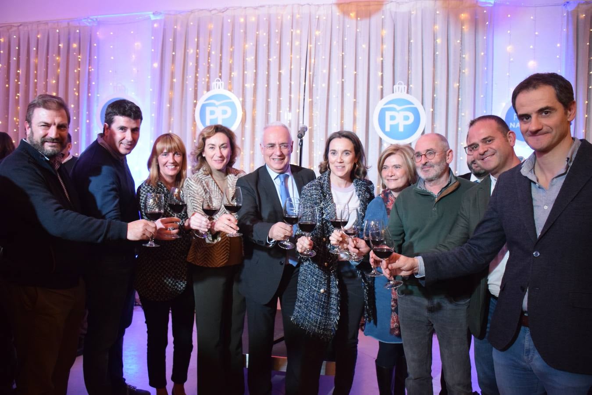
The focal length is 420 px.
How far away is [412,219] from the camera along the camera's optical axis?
7.75 feet

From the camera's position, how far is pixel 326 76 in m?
5.62

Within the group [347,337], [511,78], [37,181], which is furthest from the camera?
[511,78]

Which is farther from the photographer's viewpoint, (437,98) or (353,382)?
(437,98)

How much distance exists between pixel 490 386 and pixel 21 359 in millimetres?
2420

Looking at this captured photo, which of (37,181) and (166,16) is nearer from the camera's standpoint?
(37,181)

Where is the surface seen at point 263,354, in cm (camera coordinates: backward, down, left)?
(-270, 102, 21)

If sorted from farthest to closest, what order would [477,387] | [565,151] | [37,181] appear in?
[477,387] → [37,181] → [565,151]

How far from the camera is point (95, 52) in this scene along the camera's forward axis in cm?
625

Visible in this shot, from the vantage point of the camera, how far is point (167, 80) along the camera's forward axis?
6.00 metres

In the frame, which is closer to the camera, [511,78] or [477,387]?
[477,387]

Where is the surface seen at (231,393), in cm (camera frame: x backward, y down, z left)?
(-287, 135, 45)

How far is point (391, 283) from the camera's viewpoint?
6.84 feet

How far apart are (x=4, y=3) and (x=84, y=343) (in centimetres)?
641

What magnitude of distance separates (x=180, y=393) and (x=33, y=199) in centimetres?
163

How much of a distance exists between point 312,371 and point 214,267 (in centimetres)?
92

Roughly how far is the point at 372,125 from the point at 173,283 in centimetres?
370

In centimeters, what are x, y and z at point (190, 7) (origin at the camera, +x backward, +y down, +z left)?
(-601, -275, 152)

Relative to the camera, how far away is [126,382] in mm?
3184

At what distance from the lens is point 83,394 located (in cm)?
298

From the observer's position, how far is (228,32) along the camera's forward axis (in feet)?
19.2

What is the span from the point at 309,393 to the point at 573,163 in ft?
6.52

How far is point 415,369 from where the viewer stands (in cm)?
225
